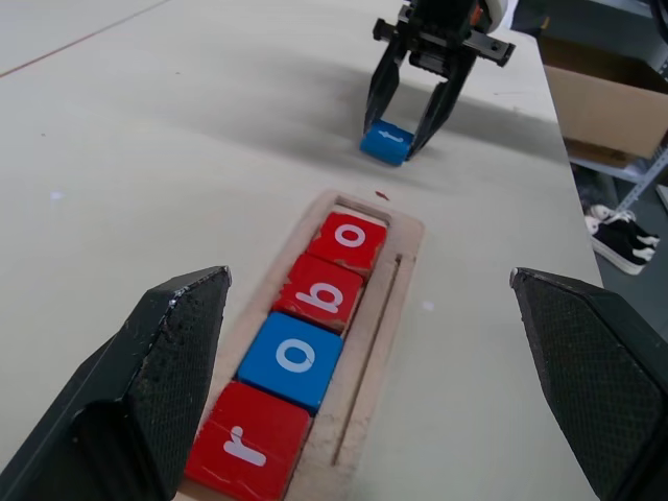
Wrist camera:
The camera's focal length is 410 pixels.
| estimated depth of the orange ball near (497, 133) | not in frame |
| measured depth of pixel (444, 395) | 0.160m |
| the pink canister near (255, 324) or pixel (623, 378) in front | not in view |
